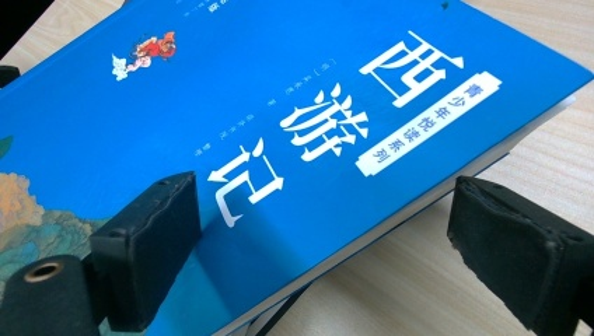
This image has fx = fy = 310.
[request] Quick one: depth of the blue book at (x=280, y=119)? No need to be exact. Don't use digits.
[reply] one hundred seven millimetres
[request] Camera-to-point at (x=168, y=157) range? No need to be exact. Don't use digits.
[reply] one hundred sixteen millimetres
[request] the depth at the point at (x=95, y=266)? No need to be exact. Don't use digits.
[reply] sixty-one millimetres
